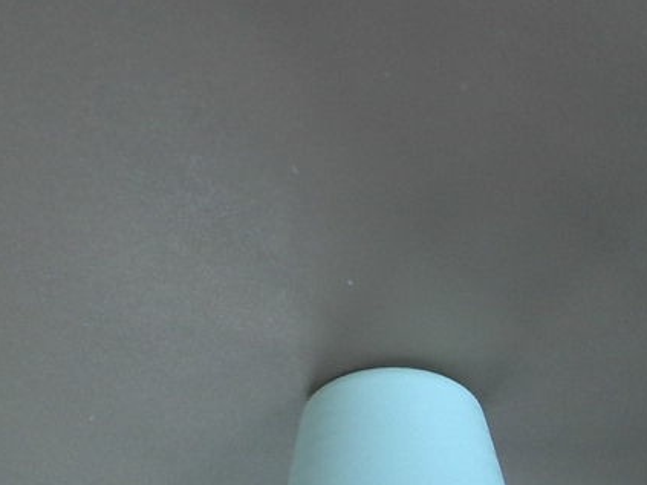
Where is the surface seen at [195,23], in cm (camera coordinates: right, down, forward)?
(-2.4, -4.1, 13.3)

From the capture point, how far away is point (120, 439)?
0.25 metres

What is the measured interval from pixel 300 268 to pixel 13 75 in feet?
0.27

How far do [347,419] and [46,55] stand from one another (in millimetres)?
123

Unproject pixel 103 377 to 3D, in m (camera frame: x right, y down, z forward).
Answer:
(-0.069, 0.042, 0.224)

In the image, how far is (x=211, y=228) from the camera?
6.84 inches

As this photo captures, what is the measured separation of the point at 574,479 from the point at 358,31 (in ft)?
0.67

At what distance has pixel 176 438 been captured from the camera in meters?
0.25

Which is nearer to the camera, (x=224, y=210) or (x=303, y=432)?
(x=224, y=210)

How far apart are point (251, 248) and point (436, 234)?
46mm

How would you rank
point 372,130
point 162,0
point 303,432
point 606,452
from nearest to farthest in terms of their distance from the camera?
1. point 162,0
2. point 372,130
3. point 303,432
4. point 606,452

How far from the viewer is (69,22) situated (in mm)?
134

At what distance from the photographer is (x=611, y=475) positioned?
262 mm

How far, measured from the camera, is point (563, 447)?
0.25 meters

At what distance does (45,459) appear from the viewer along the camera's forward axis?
267mm

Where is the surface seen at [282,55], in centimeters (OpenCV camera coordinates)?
(-0.8, -3.6, 13.8)

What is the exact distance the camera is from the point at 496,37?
0.13m

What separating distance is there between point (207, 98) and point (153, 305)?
7.3cm

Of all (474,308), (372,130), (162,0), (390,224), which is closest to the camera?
(162,0)

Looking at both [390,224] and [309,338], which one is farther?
[309,338]

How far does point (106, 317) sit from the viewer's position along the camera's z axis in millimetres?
201

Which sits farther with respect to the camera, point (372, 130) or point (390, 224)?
point (390, 224)

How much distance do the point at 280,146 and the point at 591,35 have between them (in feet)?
0.21
